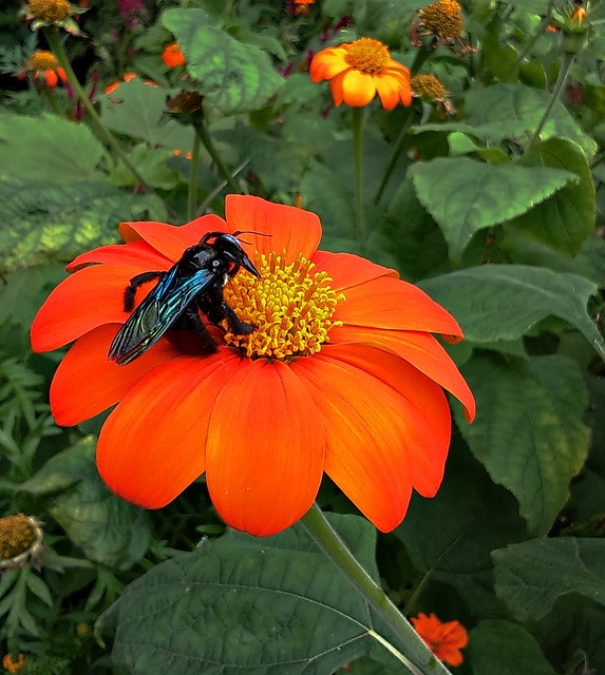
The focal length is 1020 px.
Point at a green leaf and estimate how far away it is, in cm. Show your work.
Pixel: (251, 611)
Endpoints: (99, 620), (419, 642)
Size in the image = √((419 - 99)² + (642 - 620)²) = 321 px
Physical size ≈ 6.7 cm
Distance from the camera = focal length × physical size / size in the image = 1020 × 6.7 / 321 = 21.3 cm
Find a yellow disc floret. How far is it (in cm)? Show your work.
Pixel: (283, 308)
Endpoints: (225, 334), (343, 296)
Size in the image = √((343 - 225)² + (334 - 296)²) = 124 px
Physical size ≈ 2.4 cm
Distance from the camera = focal length × physical size / size in the image = 1020 × 2.4 / 124 = 19.7 cm
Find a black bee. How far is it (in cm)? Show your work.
Pixel: (184, 297)
Endpoints: (108, 357), (244, 251)
Size in the image = √((244 - 108)² + (357 - 251)²) = 172 px
Physical size ≈ 3.0 cm
Distance from the camera = focal length × physical size / size in the image = 1020 × 3.0 / 172 = 17.8 cm
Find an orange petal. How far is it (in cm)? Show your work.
Pixel: (378, 427)
Endpoints: (344, 347), (405, 509)
Size in the image = √((405 - 344)² + (509 - 347)²) = 173 px
Physical size ≈ 3.0 cm
Distance from the camera = focal length × physical size / size in the image = 1020 × 3.0 / 173 = 17.7 cm
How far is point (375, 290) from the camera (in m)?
0.20
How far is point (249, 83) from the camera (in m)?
0.25
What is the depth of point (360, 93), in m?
0.29
